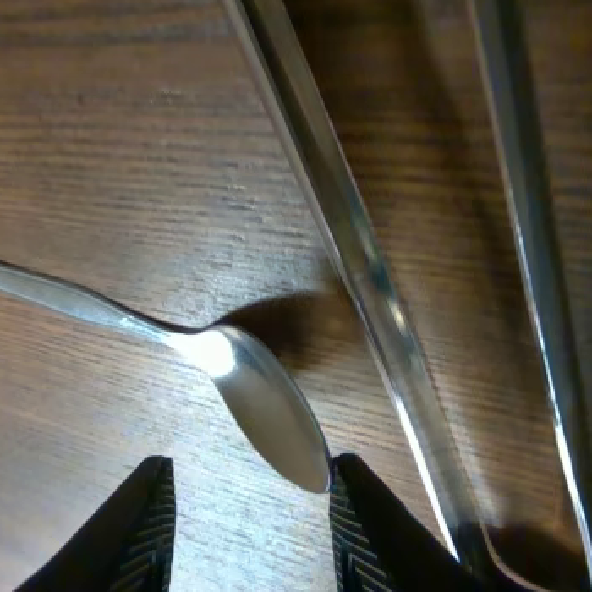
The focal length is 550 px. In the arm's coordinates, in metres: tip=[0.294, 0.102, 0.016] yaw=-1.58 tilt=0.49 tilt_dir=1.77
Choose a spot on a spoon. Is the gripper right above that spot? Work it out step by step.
Spoon: at (219, 349)
Going straight down, the gripper lands at: (306, 399)
Offset right in the picture: about -0.021 m
Offset up in the picture: about 0.006 m
Picture right, in the arm's axes = (cos(yaw), sin(yaw)) = (cos(-1.58), sin(-1.58)) = (-0.009, -1.000)
Picture up, in the arm's axes = (-sin(yaw), cos(yaw)) = (1.000, -0.009)
Move = offset right * picture right + offset up * picture up = -0.021 * (-0.009, -1.000) + 0.006 * (1.000, -0.009) = (0.006, 0.021) m
Target = tip + move = (0.294, 0.102) + (0.006, 0.021) = (0.300, 0.123) m
Distance to move = sqrt(0.006^2 + 0.021^2) = 0.022 m
Lined up (within 0.02 m)? 0.022 >= 0.02, so no
